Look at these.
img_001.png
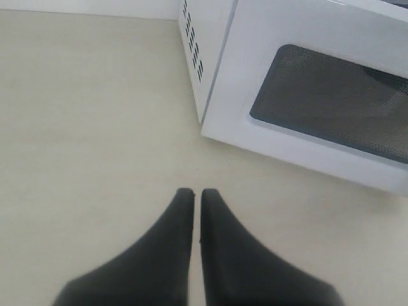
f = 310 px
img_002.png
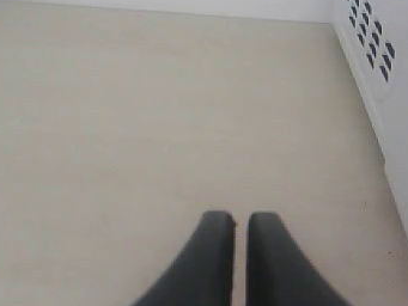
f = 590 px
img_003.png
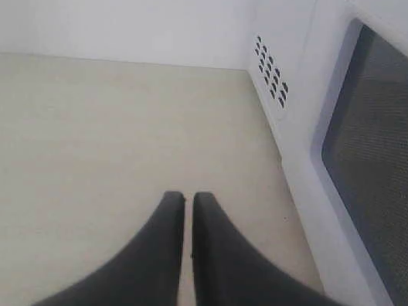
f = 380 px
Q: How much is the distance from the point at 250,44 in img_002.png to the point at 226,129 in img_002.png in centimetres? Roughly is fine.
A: 16
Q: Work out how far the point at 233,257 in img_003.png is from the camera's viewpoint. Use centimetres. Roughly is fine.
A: 8
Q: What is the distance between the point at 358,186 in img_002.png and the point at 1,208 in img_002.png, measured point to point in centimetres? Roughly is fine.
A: 25
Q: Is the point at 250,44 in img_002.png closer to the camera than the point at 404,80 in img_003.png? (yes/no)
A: No
